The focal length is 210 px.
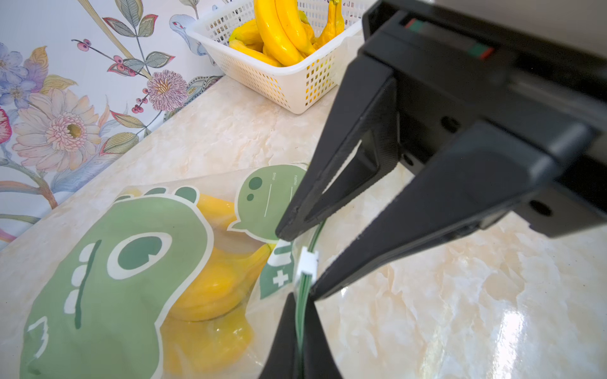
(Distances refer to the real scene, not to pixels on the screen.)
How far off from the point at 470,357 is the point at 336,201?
0.193m

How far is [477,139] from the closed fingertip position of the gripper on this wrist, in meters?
0.087

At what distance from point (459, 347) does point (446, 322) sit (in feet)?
0.059

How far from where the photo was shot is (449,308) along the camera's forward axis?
0.670ft

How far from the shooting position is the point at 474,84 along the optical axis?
0.205 feet

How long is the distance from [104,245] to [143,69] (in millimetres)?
394

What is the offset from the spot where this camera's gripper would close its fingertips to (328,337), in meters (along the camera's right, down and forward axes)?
(0.028, 0.090, 0.112)

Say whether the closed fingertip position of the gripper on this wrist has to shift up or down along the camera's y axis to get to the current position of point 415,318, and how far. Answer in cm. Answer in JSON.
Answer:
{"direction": "down", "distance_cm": 7.1}

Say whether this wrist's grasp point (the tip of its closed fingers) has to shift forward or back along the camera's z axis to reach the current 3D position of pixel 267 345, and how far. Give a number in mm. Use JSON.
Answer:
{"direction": "forward", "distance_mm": 118}

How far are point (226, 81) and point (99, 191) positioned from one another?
13.01 inches

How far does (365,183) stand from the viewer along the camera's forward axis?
119 millimetres

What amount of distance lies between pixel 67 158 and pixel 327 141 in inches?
20.95

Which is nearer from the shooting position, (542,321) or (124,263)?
(124,263)

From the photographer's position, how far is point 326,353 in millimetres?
63

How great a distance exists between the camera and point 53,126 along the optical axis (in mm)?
358

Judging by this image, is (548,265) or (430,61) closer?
(430,61)

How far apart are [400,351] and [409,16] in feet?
0.777

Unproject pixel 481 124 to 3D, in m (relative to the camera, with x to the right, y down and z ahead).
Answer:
(0.050, -0.016, 0.059)

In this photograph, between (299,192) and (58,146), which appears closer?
(299,192)

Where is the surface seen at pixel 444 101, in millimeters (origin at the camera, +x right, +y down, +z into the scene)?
(46, -25, 68)

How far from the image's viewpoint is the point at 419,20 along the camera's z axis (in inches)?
3.17

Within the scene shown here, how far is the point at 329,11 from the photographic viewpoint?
379 mm

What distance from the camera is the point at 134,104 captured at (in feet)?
1.433

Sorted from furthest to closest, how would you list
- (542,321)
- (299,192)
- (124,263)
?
1. (542,321)
2. (124,263)
3. (299,192)

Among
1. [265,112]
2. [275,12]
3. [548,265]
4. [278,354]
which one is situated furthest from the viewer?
[265,112]

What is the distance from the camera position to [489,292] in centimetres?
20.6

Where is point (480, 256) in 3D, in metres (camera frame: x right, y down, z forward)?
(0.189, 0.072, 0.223)
